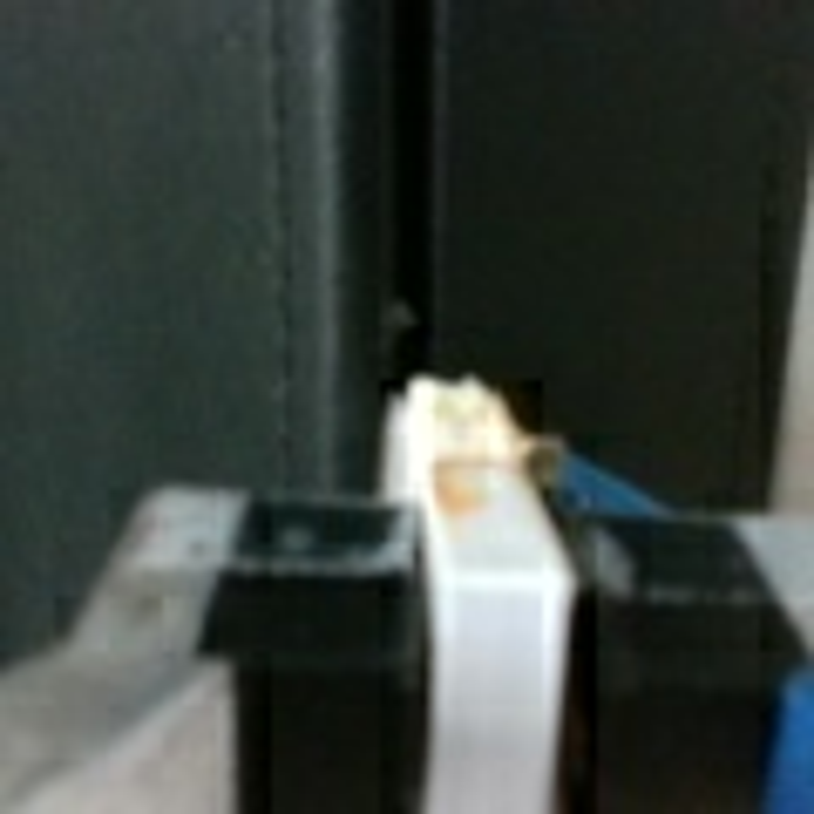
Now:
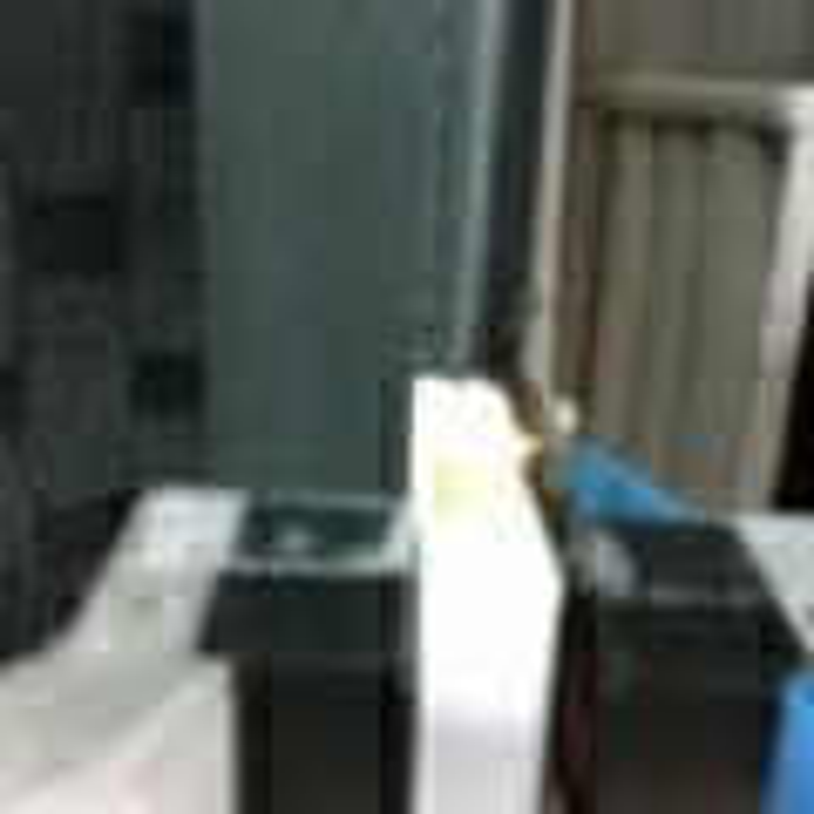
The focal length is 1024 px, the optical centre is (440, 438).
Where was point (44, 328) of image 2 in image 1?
out of view
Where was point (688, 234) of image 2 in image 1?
hidden
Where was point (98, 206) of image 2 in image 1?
out of view
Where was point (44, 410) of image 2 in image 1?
out of view
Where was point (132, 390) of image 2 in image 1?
out of view
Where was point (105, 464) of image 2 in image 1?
out of view
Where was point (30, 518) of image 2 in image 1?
out of view
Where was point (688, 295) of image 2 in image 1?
hidden
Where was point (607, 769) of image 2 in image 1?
on the gripper
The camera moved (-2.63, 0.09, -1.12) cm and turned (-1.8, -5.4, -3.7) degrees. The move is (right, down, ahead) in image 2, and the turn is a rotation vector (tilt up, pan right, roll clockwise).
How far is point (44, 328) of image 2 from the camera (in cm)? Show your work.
Same point in image 1: out of view, so can't triangulate
Depth by eye ≈ 36.7 cm
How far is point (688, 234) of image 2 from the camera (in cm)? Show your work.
Same point in image 1: hidden, so can't triangulate
Depth by eye ≈ 35.5 cm
